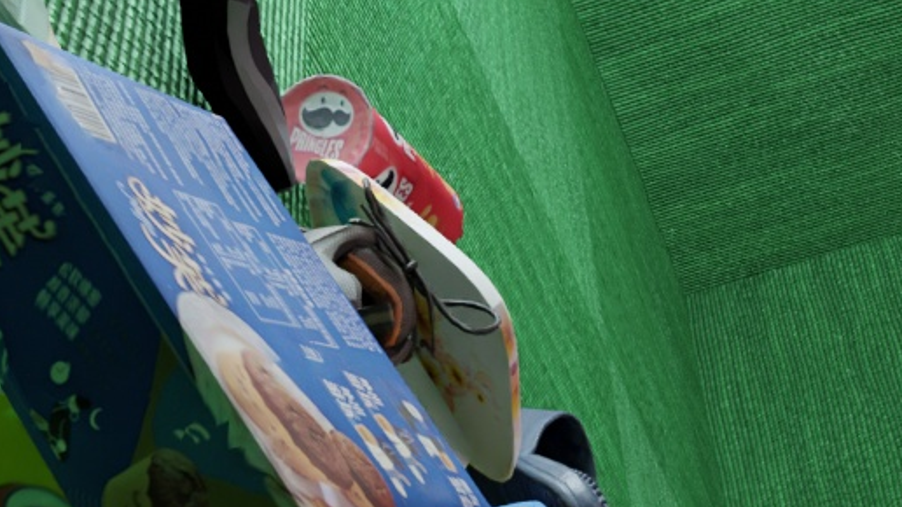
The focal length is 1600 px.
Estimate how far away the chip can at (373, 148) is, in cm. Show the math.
Edge pixels: (286, 121), (462, 204)
Physical span across the line of sight ≈ 13.6 cm
Span in pixels = √((462 − 286)² + (204 − 121)²) = 195 px
Distance = focal length × physical span / span in pixels = 1600 × 13.6 / 195 = 111.6 cm
